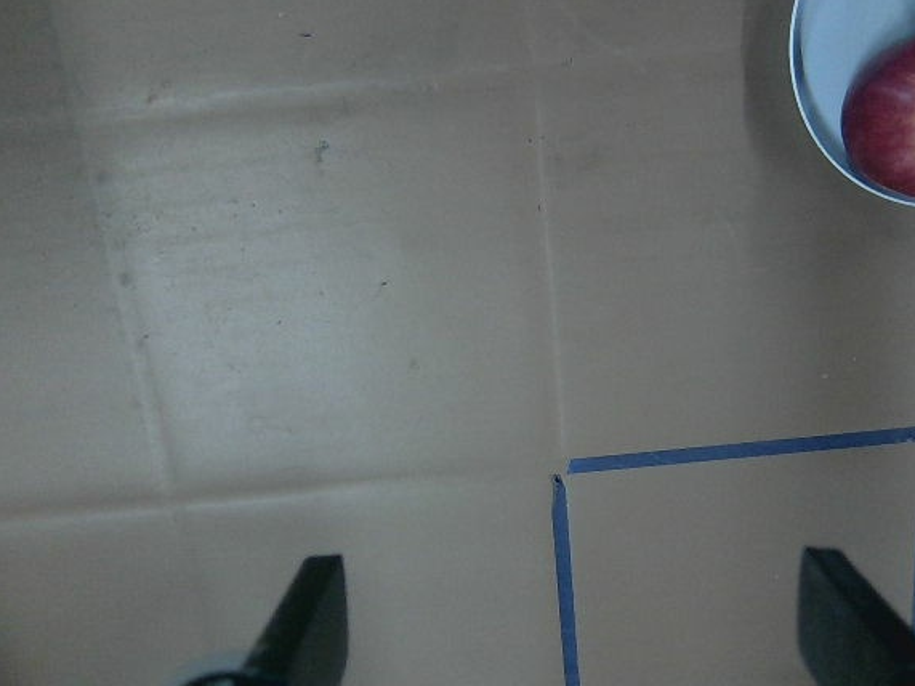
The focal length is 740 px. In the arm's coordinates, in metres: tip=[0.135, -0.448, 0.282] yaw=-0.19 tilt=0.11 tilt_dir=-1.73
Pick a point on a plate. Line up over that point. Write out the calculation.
Plate: pixel (859, 4)
Spot straight below the gripper: (533, 301)
Offset right in the picture ≈ 0.174 m
Offset up in the picture ≈ 0.163 m
Picture right, in the arm's axes = (cos(yaw), sin(yaw)) = (cos(-0.19), sin(-0.19)) = (0.982, -0.189)
Picture up, in the arm's axes = (-sin(yaw), cos(yaw)) = (0.189, 0.982)
Move = offset right · picture right + offset up · picture up = 0.174 · (0.982, -0.189) + 0.163 · (0.189, 0.982) = (0.202, 0.127) m
Target = tip + move = (0.135, -0.448) + (0.202, 0.127) = (0.337, -0.321) m
Length of the move = √(0.202² + 0.127²) = 0.239 m
Lined up before the move (within 0.02 m)? 0.239 ≥ 0.02, so no
